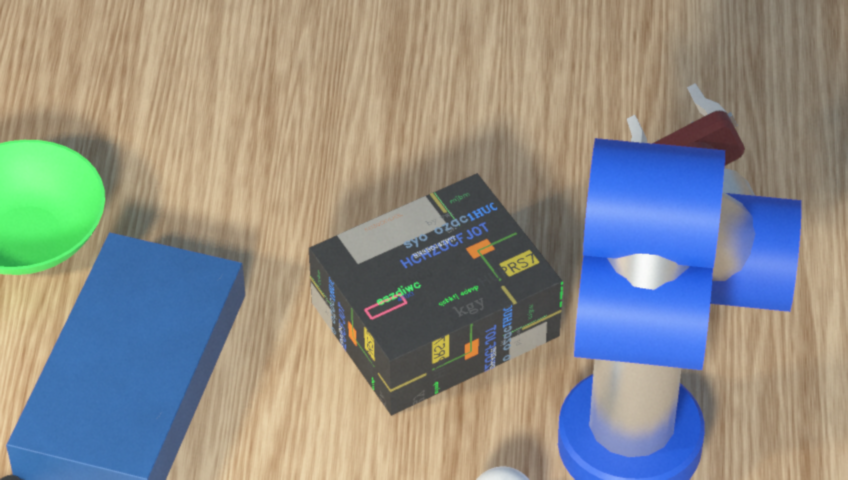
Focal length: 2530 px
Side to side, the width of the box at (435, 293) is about 0.20 m.
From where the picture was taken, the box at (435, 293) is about 2.22 m away.
